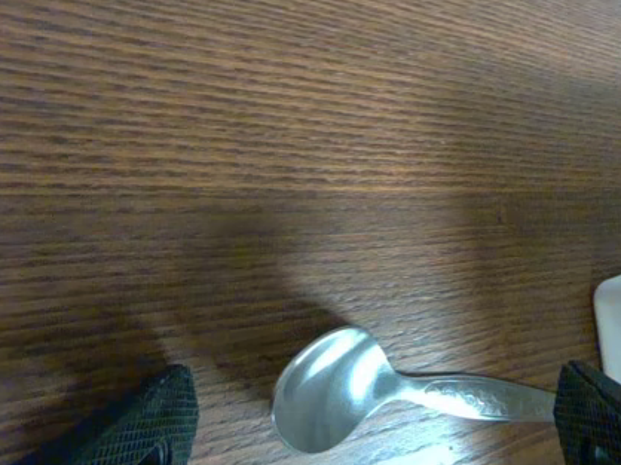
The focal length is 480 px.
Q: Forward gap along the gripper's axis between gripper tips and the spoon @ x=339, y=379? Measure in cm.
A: Around 1.5 cm forward.
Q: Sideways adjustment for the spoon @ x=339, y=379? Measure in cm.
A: It's 0.8 cm left.
